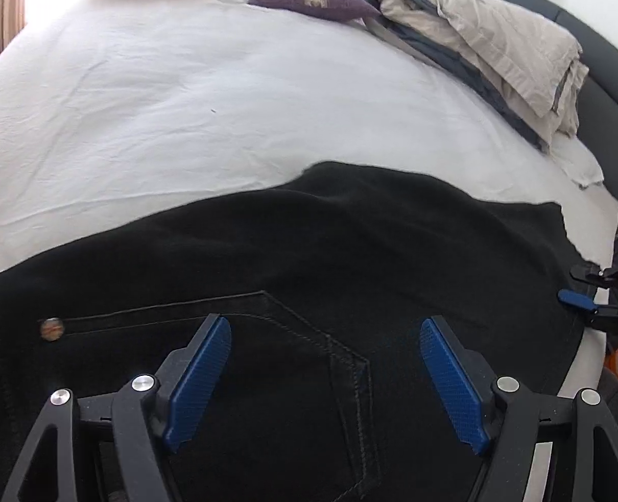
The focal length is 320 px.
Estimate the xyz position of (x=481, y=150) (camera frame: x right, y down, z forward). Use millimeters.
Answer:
(319, -186, 500)

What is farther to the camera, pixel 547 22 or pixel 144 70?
pixel 547 22

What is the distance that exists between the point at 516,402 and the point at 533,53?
109.0 centimetres

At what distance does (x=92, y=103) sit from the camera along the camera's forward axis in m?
0.21

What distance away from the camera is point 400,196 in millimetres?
249

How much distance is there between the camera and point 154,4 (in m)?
0.45

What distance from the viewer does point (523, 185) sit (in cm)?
49.5

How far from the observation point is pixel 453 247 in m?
0.24

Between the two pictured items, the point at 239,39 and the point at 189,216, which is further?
the point at 239,39

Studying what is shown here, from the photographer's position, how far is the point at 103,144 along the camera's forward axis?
0.19 metres

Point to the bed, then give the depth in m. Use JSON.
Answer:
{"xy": [181, 102], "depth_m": 0.256}

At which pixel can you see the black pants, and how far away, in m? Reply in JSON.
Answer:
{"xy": [314, 276], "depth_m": 0.179}

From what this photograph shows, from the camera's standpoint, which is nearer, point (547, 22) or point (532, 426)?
point (532, 426)

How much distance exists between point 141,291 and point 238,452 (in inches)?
3.44

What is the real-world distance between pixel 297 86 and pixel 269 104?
82 millimetres

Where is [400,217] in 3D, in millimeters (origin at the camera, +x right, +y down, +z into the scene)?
(71, -26, 235)

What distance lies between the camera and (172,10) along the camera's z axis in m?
0.44

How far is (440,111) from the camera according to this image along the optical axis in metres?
0.54

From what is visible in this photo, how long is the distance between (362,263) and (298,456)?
0.12 meters
